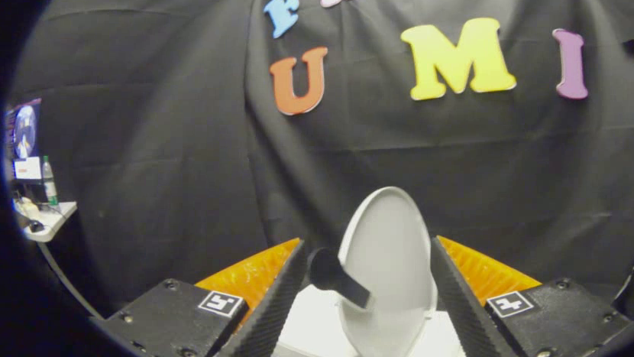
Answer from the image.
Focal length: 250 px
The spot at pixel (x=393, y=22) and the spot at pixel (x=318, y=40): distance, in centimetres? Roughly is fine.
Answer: It comes to 37 cm.
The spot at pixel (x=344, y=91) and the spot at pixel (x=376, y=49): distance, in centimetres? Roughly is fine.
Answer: It comes to 25 cm.
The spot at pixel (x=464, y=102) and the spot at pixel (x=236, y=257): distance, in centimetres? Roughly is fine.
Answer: It comes to 148 cm.
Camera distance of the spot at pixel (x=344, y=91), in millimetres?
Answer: Approximately 981 mm.
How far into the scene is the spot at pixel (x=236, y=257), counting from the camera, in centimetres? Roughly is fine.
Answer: Roughly 136 cm from the viewpoint.
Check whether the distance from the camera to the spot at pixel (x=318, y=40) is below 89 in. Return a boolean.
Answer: True
